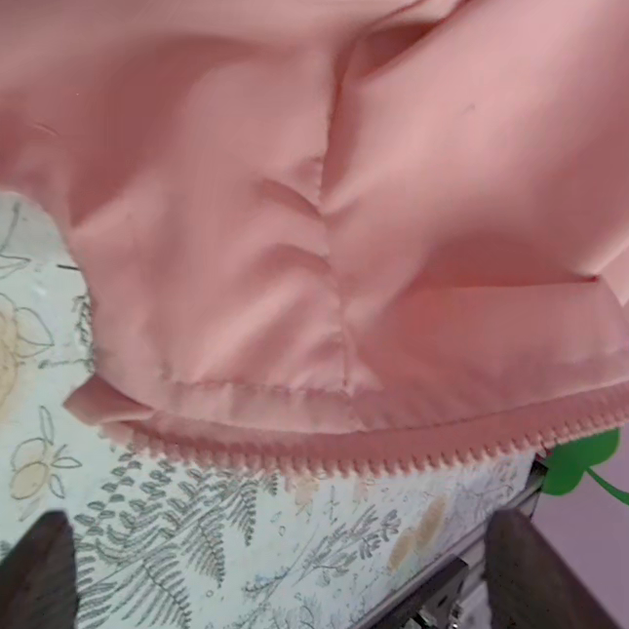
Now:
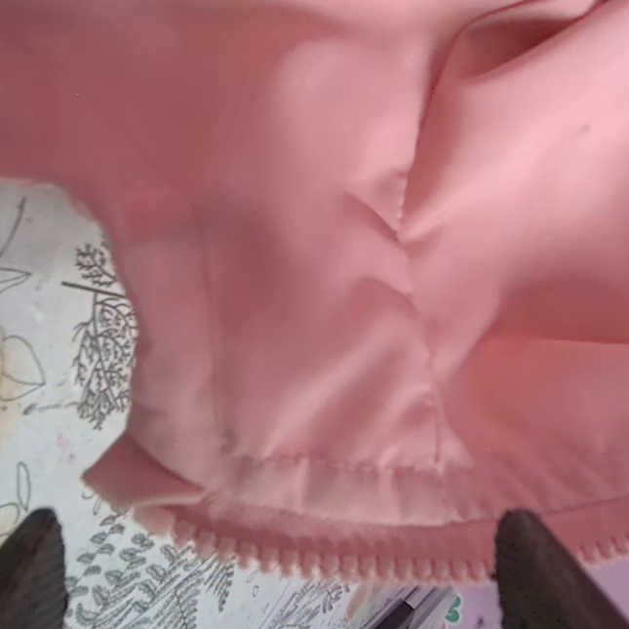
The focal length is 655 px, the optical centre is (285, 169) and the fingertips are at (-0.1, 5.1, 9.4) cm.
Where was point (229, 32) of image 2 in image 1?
[150, 65]
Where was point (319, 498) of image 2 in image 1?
[241, 413]
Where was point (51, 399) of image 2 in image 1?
[60, 356]
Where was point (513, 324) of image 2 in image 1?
[433, 276]
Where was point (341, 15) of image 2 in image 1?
[248, 39]
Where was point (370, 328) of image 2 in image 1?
[277, 282]
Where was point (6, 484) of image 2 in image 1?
[32, 422]
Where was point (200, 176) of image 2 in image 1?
[130, 175]
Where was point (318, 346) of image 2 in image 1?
[229, 297]
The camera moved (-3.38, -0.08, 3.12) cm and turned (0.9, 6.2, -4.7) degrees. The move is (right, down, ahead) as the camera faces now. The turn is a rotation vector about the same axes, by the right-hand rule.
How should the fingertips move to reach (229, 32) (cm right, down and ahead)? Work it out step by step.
Match in image 1: (150, 65)
Lens distortion: small
Without the rotation = (150, 65) rotated by (-0.9, -6.2, 4.7) degrees = (84, 59)
Shift in x = 84 - 229 = -145 px
Pixels from centre = 84 - 285 = -201 px
Depth = (focal length · move right - pixels from centre · move ahead) / shift = (655 · (-3.38) - (-201) · 3.12) / (-145) = (-2213.9 - (-627.12)) / (-145) = -1586.78 / (-145) = 10.9 cm
Right of the camera ≈ -0.9 cm
Down from the camera ≈ -2.1 cm
Offset = (right, down, depth) - fingertips = (-0.9, -2.1, 10.9) - (-0.1, 5.1, 9.4) = (-0.8, -7.2, 1.5) cm
If I closed now, would that point be between the fingertips? no
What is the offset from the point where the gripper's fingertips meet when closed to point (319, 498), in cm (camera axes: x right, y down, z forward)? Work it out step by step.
Match in image 1: (241, 413)
Lens distortion: small
Without the rotation = (241, 413) rotated by (-0.9, -6.2, 4.7) degrees = (148, 421)
Shift in x = 148 - 319 = -171 px
Pixels from centre = 148 - 285 = -137 px
Depth = (focal length · move right - pixels from centre · move ahead) / shift = (655 · (-3.38) - (-137) · 3.12) / (-171) = (-2213.9 - (-427.44)) / (-171) = -1786.46 / (-171) = 10.4 cm
Right of the camera ≈ 0.5 cm
Down from the camera ≈ 4.9 cm
Offset = (right, down, depth) - fingertips = (0.5, 4.9, 10.4) - (-0.1, 5.1, 9.4) = (0.6, -0.2, 1.0) cm
If I closed now, would that point be between the fingertips? maybe
